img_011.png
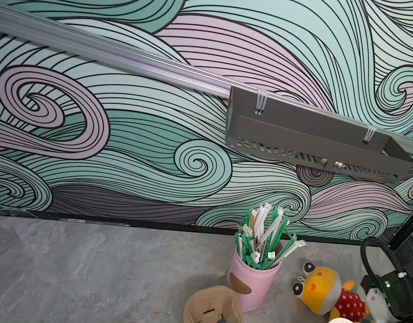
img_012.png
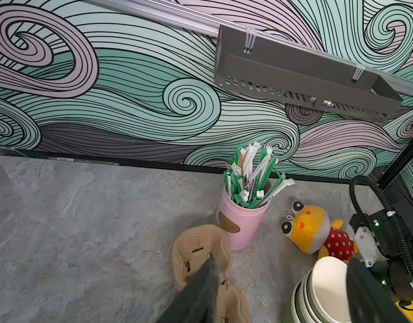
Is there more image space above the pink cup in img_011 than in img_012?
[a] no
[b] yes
[b]
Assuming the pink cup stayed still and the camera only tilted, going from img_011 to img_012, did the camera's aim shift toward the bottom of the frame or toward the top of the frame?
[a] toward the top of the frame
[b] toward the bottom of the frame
[b]
